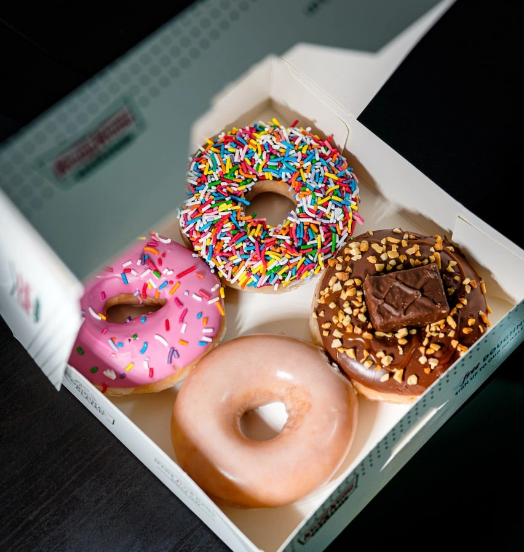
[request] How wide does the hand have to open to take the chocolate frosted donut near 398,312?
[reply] 8.0 centimetres
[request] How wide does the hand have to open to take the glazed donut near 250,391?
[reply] 8.8 centimetres
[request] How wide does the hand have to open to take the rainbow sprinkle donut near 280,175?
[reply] 9.4 centimetres
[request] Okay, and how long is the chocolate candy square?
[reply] 3.7 centimetres
